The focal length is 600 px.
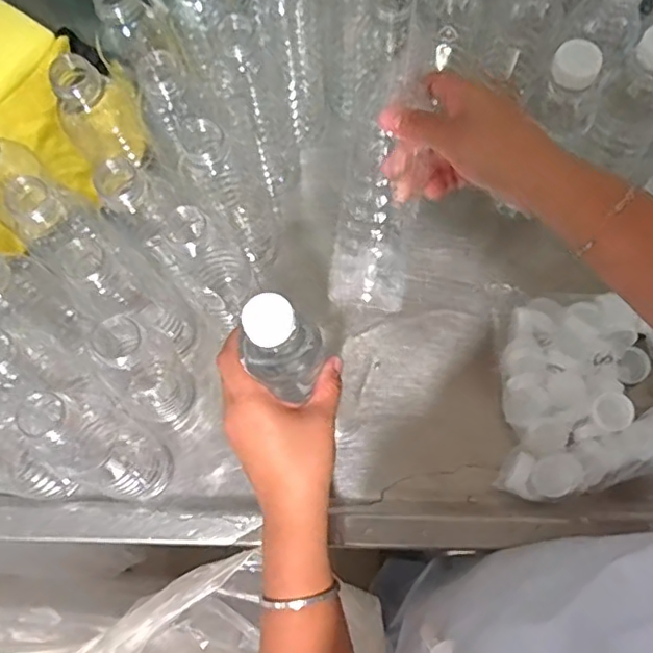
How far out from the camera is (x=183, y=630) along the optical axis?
507 mm

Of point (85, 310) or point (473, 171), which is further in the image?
point (85, 310)

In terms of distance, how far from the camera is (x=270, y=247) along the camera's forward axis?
1.864 feet

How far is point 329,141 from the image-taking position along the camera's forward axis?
24.09 inches

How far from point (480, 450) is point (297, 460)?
184mm

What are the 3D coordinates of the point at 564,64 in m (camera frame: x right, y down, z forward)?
(0.161, -0.175, 0.412)

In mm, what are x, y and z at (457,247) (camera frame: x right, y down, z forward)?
(121, -72, 557)

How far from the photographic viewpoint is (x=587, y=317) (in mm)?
508

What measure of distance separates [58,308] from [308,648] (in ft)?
1.03

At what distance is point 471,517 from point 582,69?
1.110 feet

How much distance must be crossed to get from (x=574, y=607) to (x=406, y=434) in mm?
257

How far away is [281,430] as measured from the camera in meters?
0.40

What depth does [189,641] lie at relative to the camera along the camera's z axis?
1.673ft

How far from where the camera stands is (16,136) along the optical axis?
61.9 cm

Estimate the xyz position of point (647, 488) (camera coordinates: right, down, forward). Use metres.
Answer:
(0.266, 0.135, 0.479)

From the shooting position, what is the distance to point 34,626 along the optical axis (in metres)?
0.53

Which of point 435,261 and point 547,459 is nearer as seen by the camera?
point 547,459

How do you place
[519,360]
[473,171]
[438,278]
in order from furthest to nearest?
[438,278], [519,360], [473,171]

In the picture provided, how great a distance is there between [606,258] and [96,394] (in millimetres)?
402

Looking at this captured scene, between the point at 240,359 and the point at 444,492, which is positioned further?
the point at 444,492

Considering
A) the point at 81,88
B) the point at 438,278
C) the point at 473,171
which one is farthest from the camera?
the point at 438,278

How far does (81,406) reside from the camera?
50.2 cm

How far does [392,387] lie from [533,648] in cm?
29.4
